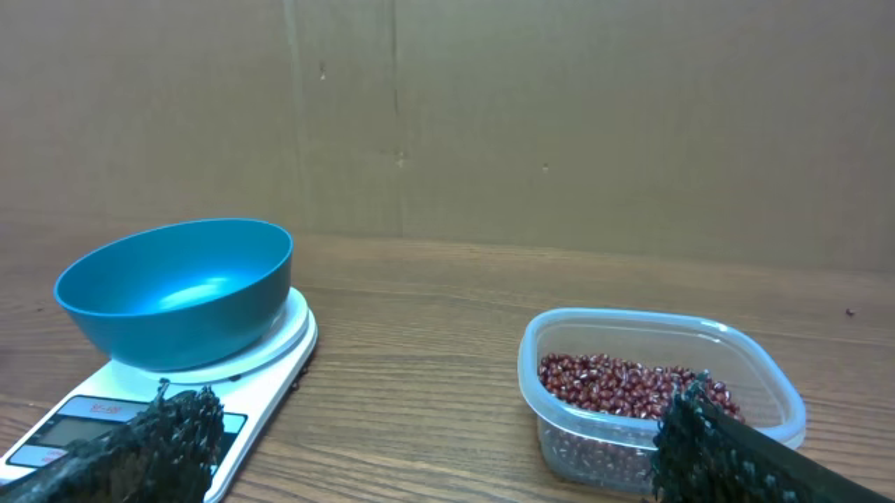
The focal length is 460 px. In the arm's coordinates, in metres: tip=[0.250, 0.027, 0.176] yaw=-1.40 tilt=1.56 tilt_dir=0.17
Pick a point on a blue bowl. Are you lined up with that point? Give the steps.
Blue bowl: pixel (172, 295)
Going straight down, the gripper lands: below the image
Offset right in the image ≈ -0.250 m
Offset up in the image ≈ 0.284 m
Image right, in the arm's axes = (cos(yaw), sin(yaw)) = (cos(-1.40), sin(-1.40)) = (0.170, -0.985)
Image up, in the arm's axes = (-sin(yaw), cos(yaw)) = (0.985, 0.170)
Move = offset right × image right + offset up × image up = -0.250 × (0.170, -0.985) + 0.284 × (0.985, 0.170) = (0.237, 0.295) m
New position = tip + move = (0.250, 0.027) + (0.237, 0.295) = (0.487, 0.322) m
Length of the move = √(0.237² + 0.295²) = 0.378 m
Lined up (within 0.02 m)? 0.378 ≥ 0.02, so no
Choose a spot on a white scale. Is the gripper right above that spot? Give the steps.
White scale: pixel (249, 379)
Going straight down, the gripper lands: below the image
Offset right in the image ≈ -0.150 m
Offset up in the image ≈ 0.199 m
Image right, in the arm's axes = (cos(yaw), sin(yaw)) = (cos(-1.40), sin(-1.40)) = (0.170, -0.985)
Image up, in the arm's axes = (-sin(yaw), cos(yaw)) = (0.985, 0.170)
Move = offset right × image right + offset up × image up = -0.150 × (0.170, -0.985) + 0.199 × (0.985, 0.170) = (0.171, 0.182) m
New position = tip + move = (0.250, 0.027) + (0.171, 0.182) = (0.421, 0.209) m
Length of the move = √(0.171² + 0.182²) = 0.250 m
Lined up (within 0.02 m)? 0.250 ≥ 0.02, so no
